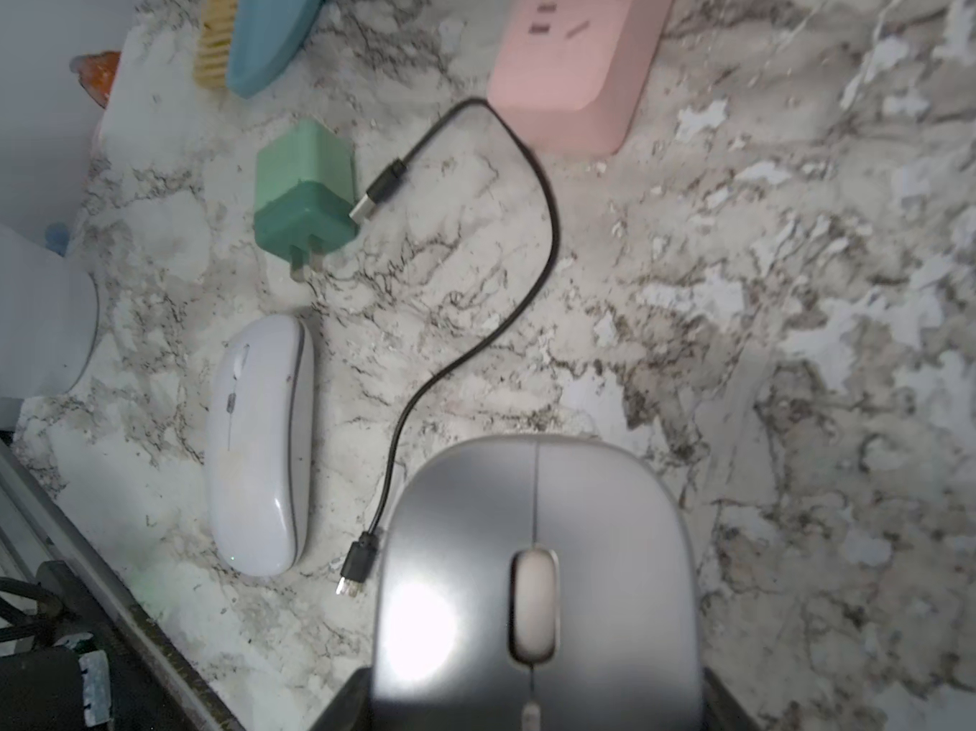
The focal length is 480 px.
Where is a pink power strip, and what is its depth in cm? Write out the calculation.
Position in the image: (574, 72)
Opposite edges: (502, 40), (644, 87)
Size in pixels = √((644 - 502)² + (87 - 40)²) = 150 px
Real size ≈ 4.9 cm
Distance = focal length · real size / size in pixels = 480 · 4.9 / 150 = 15.7 cm
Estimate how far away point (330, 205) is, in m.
0.209
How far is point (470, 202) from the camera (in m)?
0.194
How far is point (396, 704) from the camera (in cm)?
7.4
